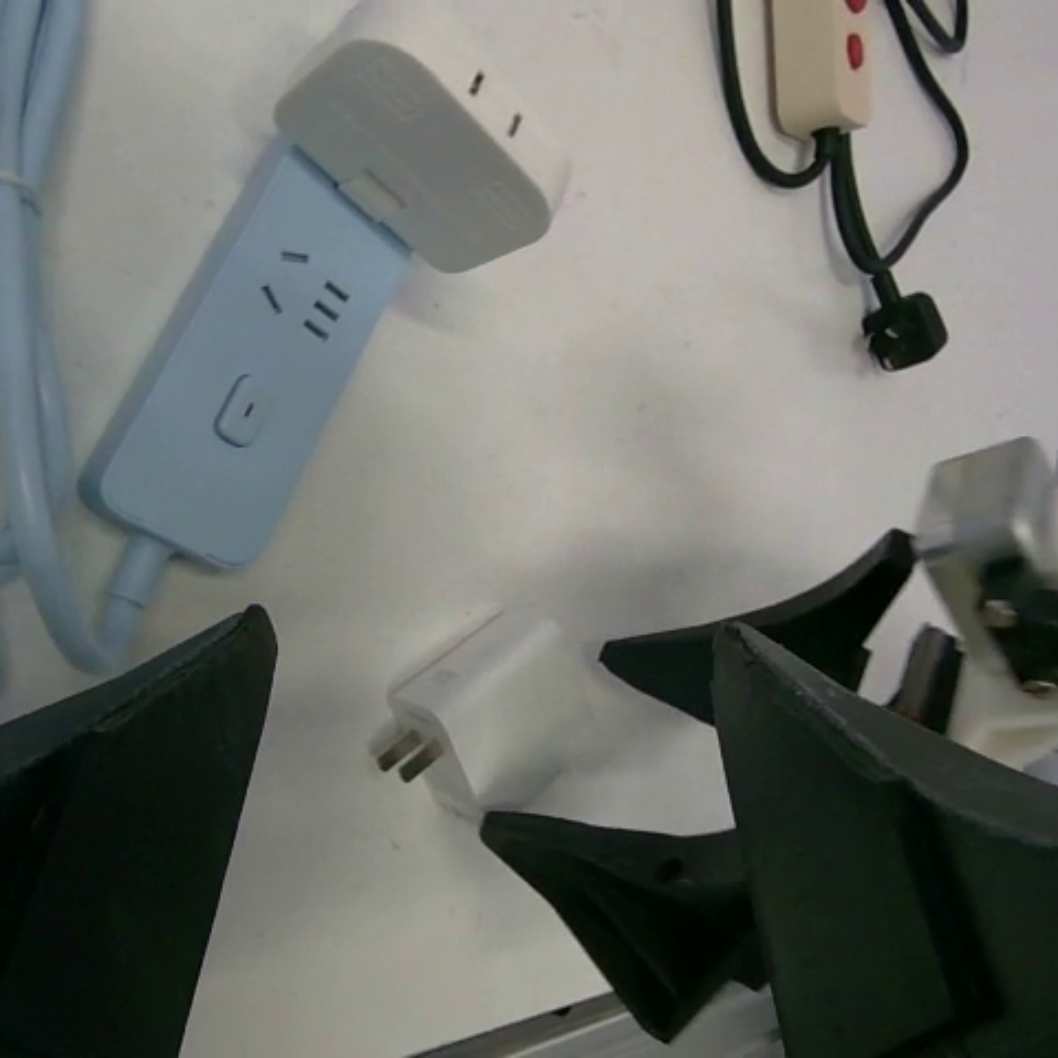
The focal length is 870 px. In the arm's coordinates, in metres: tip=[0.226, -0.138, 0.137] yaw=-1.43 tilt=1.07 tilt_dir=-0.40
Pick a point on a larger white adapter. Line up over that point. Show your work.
Larger white adapter: at (419, 144)
Going straight down, the gripper lands at: (200, 584)
Gap right in the image ≈ 0.024 m
Gap up in the image ≈ 0.109 m
Image right, in the arm's axes = (cos(yaw), sin(yaw)) = (cos(-1.43), sin(-1.43)) = (0.140, -0.990)
Image up, in the arm's axes = (-sin(yaw), cos(yaw)) = (0.990, 0.140)
Move = gap right · image right + gap up · image up = 0.024 · (0.140, -0.990) + 0.109 · (0.990, 0.140) = (0.111, -0.008) m
Goal = tip + move = (0.226, -0.138) + (0.111, -0.008) = (0.337, -0.146) m
Distance to move = √(0.111² + (-0.008)²) = 0.111 m
Lined up before moving (within 0.02 m)? 0.111 ≥ 0.02, so no
